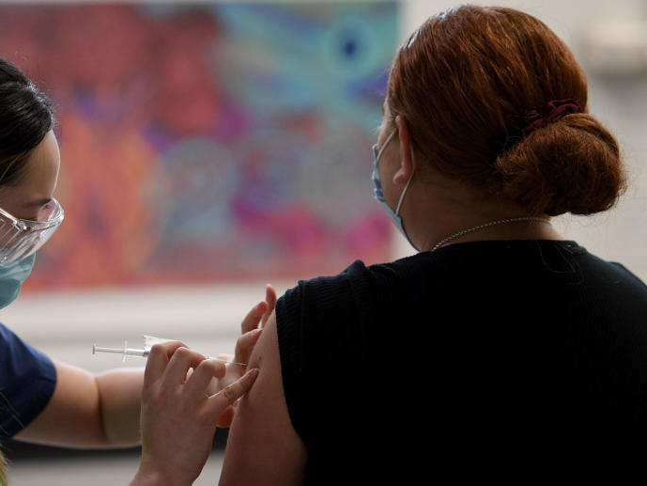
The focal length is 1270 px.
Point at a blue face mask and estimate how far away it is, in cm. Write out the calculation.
Pixel: (381, 189)
Edges: (377, 144), (416, 250)
Apparent size = √((416 − 377)² + (250 − 144)²) = 113 px
True size ≈ 9.6 cm
Depth = focal length × true size ÷ apparent size = 1270 × 9.6 ÷ 113 = 107.9 cm
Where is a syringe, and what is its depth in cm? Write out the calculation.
Pixel: (144, 352)
Edges: (93, 349), (243, 364)
Apparent size = √((243 − 93)² + (364 − 349)²) = 151 px
True size ≈ 13.2 cm
Depth = focal length × true size ÷ apparent size = 1270 × 13.2 ÷ 151 = 111.0 cm
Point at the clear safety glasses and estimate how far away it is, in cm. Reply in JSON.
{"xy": [14, 230], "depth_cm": 106.9}
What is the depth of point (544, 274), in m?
0.926
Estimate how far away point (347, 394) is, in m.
0.921
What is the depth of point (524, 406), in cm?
90.6
